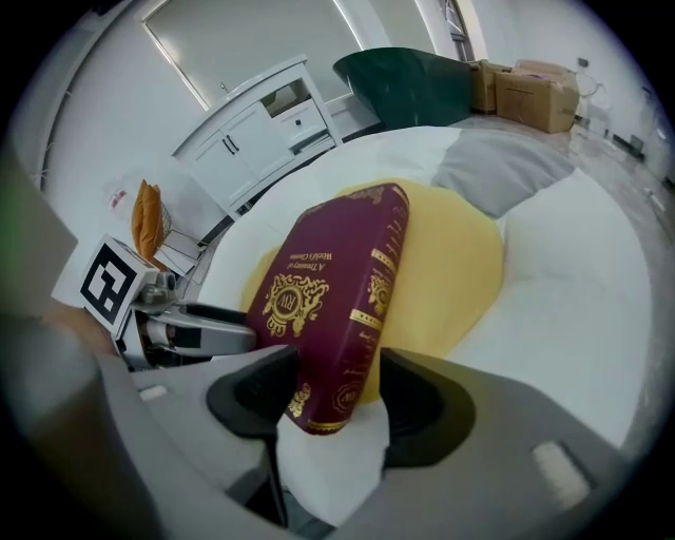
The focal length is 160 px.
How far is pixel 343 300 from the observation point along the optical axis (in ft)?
0.378

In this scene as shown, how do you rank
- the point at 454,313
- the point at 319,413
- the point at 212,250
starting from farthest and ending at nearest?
the point at 212,250, the point at 454,313, the point at 319,413

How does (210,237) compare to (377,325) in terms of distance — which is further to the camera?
(210,237)

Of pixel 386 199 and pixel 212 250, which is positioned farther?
pixel 212 250

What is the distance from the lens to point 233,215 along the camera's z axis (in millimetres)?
1010

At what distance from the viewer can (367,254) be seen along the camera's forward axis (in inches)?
4.75

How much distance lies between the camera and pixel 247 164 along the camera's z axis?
0.812 meters

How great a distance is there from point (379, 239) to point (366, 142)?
0.509 meters

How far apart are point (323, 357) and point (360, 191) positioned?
0.166 meters

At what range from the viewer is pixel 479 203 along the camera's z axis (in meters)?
0.175

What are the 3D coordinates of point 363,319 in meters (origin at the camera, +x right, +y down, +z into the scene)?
(0.017, 0.031, 0.108)

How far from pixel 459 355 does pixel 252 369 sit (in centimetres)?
16.5

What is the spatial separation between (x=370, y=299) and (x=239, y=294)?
0.275 meters

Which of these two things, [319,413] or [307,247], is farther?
[307,247]

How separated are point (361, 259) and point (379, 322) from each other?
4.9 cm

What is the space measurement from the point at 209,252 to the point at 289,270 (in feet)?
5.570

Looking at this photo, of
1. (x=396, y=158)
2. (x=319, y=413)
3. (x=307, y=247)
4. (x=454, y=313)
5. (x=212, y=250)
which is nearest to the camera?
(x=319, y=413)

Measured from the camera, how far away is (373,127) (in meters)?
1.181

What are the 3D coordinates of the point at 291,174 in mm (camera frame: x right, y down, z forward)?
(-171, -361, 513)

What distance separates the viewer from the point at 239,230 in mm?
426

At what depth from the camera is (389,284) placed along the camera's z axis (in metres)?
0.124

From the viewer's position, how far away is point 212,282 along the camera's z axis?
0.346 m

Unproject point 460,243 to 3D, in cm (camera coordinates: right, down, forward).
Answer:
(13.2, -3.4, 14.8)
